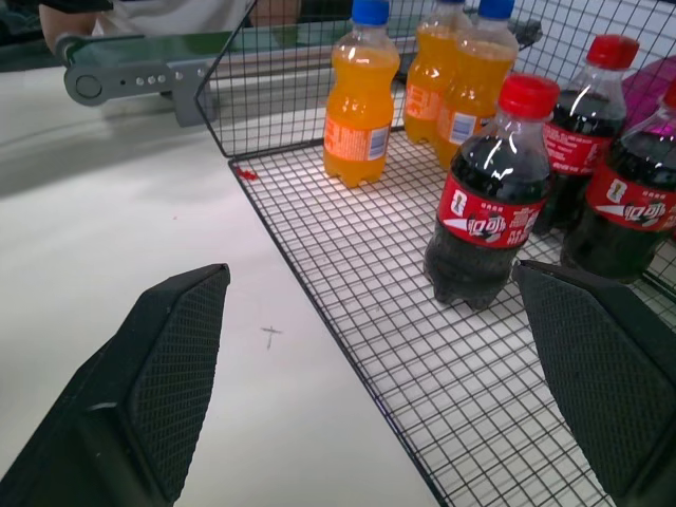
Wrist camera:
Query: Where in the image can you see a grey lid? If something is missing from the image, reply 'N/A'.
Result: N/A
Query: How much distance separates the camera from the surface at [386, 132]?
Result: The camera is 38.5 cm from the surface at [386, 132].
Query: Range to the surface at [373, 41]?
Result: It's 33.6 cm away.
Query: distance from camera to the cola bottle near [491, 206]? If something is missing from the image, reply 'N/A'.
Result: 24.8 cm from the camera.
